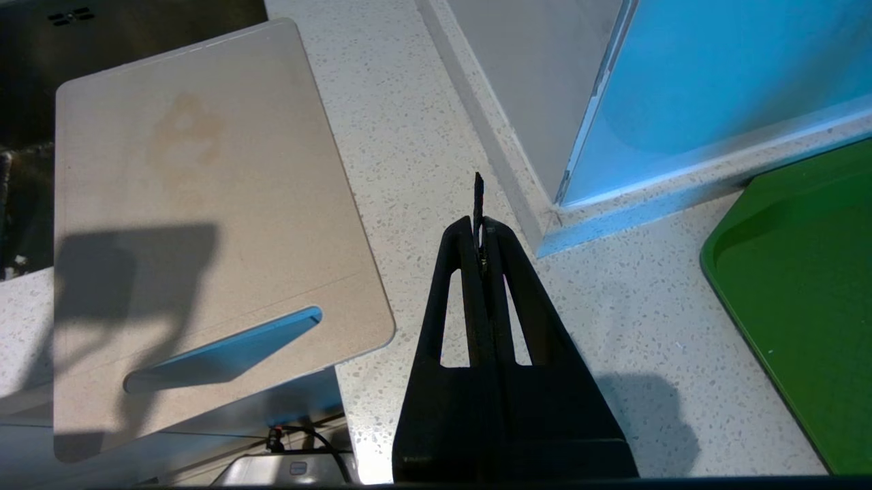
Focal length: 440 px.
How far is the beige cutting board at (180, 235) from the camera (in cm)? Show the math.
Actual size ≈ 24.8 cm
Edges: (55, 277), (346, 181)
Size in the image = √((346 - 55)² + (277 - 181)²) = 306 px
Depth = focal length × actual size / size in the image = 440 × 24.8 / 306 = 35.7 cm
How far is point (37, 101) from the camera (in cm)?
65.0
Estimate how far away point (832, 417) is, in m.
0.29
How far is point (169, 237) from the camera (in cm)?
36.4
